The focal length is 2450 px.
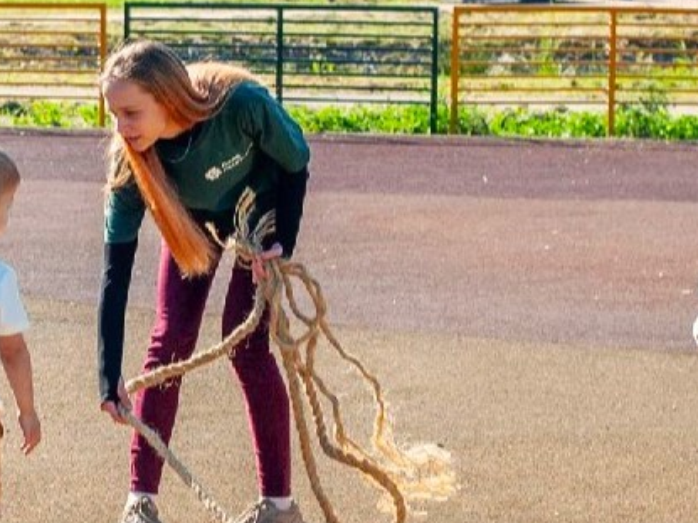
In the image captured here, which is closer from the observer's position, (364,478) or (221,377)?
(364,478)

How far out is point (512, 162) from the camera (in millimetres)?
18645

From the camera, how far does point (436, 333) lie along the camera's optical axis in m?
10.5

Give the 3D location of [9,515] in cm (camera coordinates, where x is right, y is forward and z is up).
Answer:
(-100, 720, -75)

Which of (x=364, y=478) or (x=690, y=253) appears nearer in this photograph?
(x=364, y=478)

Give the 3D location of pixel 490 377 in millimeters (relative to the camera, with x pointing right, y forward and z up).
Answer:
(546, 9502, -449)

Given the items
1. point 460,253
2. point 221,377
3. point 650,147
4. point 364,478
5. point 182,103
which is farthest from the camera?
point 650,147

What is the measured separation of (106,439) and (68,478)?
57cm

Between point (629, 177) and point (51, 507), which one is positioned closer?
point (51, 507)

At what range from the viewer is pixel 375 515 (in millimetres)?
7351

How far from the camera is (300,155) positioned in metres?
6.69

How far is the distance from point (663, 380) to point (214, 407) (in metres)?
1.82

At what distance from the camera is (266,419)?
6.94 m

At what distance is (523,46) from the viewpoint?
23072mm

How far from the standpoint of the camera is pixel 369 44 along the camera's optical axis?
21.9 m

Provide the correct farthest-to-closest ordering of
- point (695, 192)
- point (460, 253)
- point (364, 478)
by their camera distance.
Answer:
1. point (695, 192)
2. point (460, 253)
3. point (364, 478)

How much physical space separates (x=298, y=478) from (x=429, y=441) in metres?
0.58

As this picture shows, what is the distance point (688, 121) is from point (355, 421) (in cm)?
1242

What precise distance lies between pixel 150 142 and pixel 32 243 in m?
7.30

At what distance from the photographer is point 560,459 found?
8042 millimetres

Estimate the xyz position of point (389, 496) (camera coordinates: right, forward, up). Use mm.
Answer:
(115, 7013, -672)

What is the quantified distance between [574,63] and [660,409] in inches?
547

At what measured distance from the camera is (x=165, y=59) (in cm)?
635
